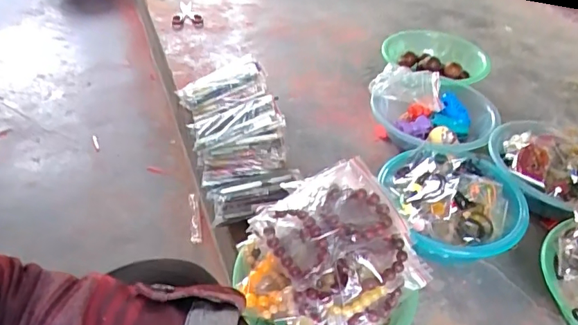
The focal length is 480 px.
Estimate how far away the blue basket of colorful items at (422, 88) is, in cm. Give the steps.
Opposite edges: (370, 109), (498, 112)
True size ≈ 24.7 cm
Size in pixels = √((498 - 370)² + (112 - 109)²) = 128 px
Distance = focal length × true size / size in pixels = 480 × 24.7 / 128 = 92.6 cm
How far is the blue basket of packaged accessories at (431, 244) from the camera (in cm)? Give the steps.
Opposite edges: (394, 204), (527, 204)
True size ≈ 20.7 cm
Size in pixels = 527 - 394 = 133 px
Distance = focal length × true size / size in pixels = 480 × 20.7 / 133 = 74.7 cm
